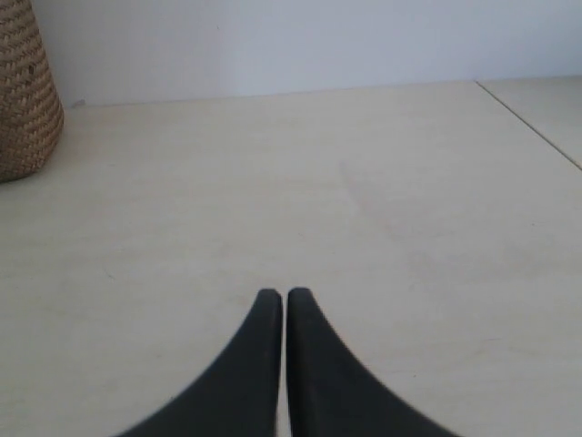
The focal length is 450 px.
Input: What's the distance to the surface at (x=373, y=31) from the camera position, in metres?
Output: About 0.622 metres
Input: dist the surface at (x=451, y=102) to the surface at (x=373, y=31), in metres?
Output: About 0.146 metres
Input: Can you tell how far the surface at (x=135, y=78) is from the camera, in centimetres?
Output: About 62.7 centimetres
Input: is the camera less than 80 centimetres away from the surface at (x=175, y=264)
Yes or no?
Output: Yes
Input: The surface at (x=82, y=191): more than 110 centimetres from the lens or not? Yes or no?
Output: No
